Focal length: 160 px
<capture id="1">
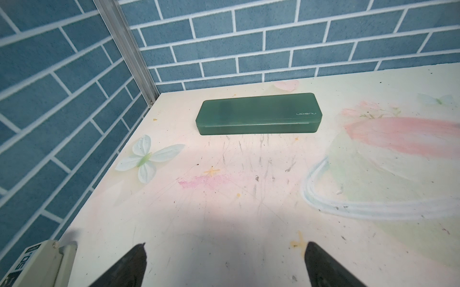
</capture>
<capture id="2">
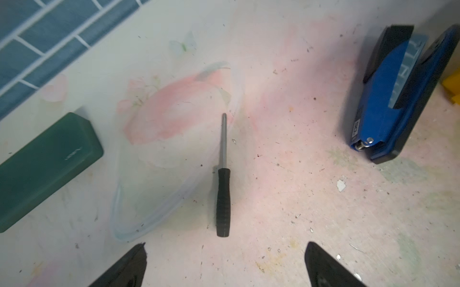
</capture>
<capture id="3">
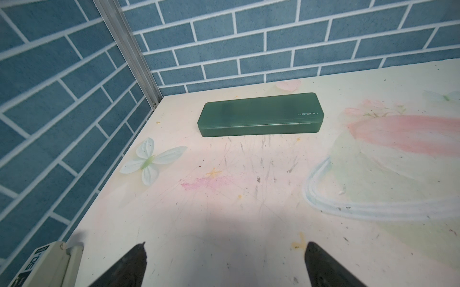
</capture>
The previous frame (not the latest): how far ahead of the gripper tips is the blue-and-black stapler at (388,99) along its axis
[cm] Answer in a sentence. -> Ignoring sideways offset, the blue-and-black stapler at (388,99) is ahead of the fingertips along the gripper's axis by 11.4cm.
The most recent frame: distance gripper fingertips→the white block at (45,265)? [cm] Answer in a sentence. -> The gap from the gripper tips to the white block at (45,265) is around 19.9cm.
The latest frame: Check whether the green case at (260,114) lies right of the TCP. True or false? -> True.
